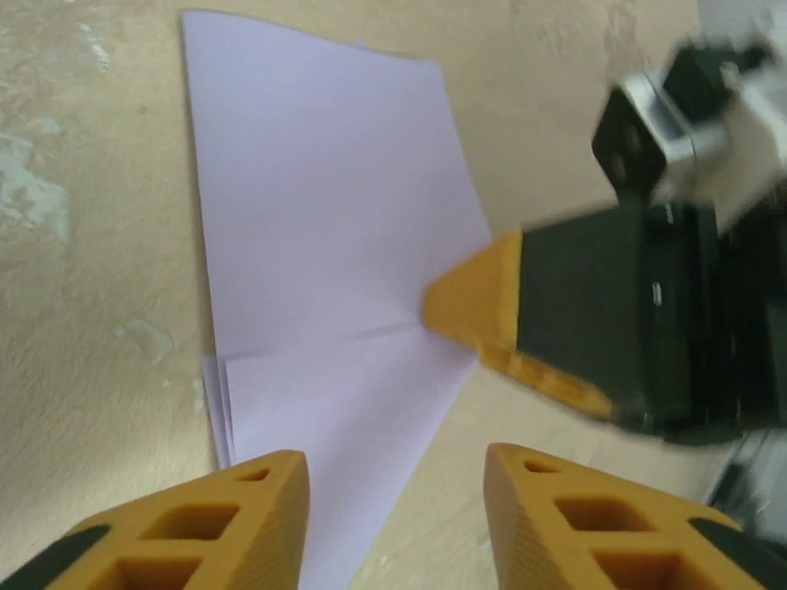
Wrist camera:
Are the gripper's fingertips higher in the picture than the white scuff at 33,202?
nope

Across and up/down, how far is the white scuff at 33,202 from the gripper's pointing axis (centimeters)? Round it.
left: 9 cm / up: 4 cm

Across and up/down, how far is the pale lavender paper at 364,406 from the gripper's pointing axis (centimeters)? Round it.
left: 1 cm / down: 4 cm

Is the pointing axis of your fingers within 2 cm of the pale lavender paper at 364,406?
nope

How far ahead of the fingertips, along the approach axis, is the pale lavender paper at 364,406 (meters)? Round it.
0.07 m

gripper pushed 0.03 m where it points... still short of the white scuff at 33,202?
yep

